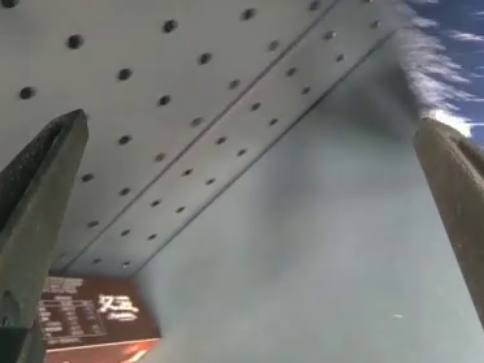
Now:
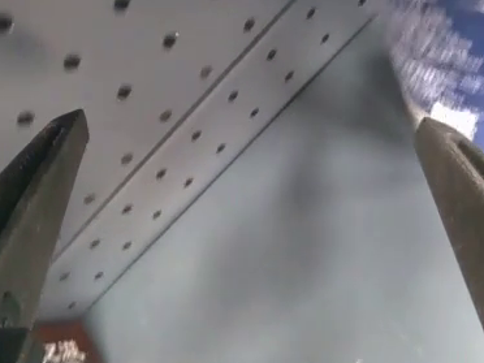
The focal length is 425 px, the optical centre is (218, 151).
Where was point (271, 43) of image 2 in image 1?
[291, 62]
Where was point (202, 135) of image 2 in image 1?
[226, 141]
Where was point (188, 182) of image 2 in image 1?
[210, 181]
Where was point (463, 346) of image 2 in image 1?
hidden
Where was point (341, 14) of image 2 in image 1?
[356, 36]
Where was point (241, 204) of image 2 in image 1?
[258, 204]
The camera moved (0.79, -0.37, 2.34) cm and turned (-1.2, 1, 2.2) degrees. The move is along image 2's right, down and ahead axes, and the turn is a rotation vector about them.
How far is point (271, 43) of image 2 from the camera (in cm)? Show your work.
In image 1: (291, 62)
Lens distortion: small
Corrected for the turn = (291, 62) rotated by (1.2, -1, -2.2) degrees = (280, 50)
Disparity in x = 280 - 271 = 9 px, too small to triangulate
Estimated depth: about 18.5 cm
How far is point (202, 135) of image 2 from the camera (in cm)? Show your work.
In image 1: (226, 141)
Lens distortion: small
Corrected for the turn = (226, 141) rotated by (1.2, -1, -2.2) degrees = (218, 132)
Disparity in x = 218 - 202 = 16 px
Pixels from centre = 218 - 218 = 0 px
Depth = (focal length * move right - pixels from centre * move ahead) / disparity = (425 * 0.79 - 0 * 2.34) / 16 = (335.75 - 0) / 16 = 335.75 / 16 = 21.0 cm
